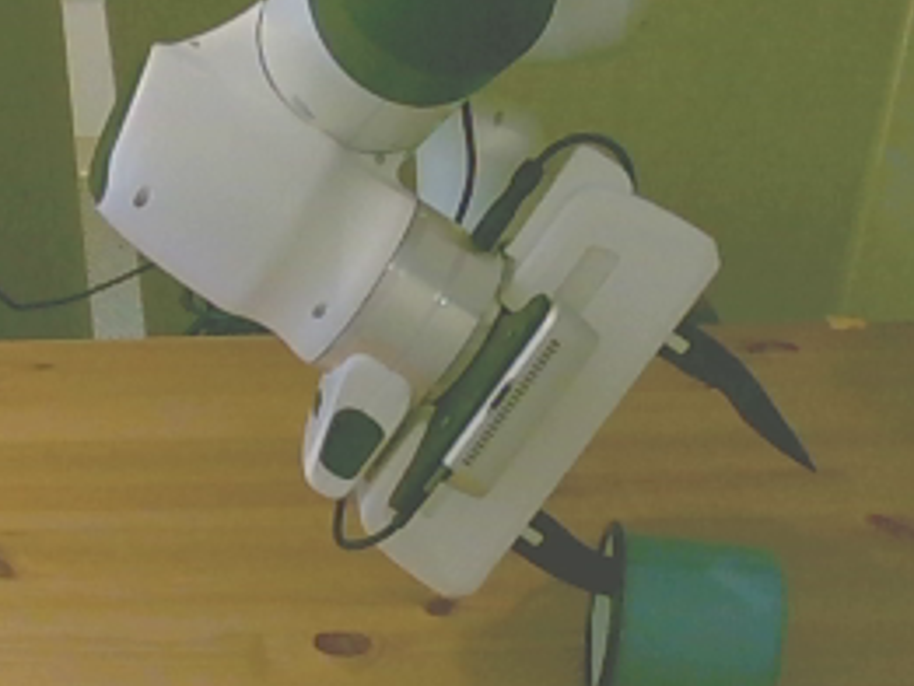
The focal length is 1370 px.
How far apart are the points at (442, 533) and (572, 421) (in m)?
0.08
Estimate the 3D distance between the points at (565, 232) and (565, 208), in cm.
1.0
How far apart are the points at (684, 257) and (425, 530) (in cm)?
16.4
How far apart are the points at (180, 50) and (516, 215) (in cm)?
16.0
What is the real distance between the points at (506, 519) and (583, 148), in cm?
16.7
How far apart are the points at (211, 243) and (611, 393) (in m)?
0.19
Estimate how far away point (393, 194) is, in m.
0.58
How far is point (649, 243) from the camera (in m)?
0.58
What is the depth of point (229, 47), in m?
0.59
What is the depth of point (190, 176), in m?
0.55
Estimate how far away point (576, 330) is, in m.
0.60
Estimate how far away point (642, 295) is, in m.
0.59
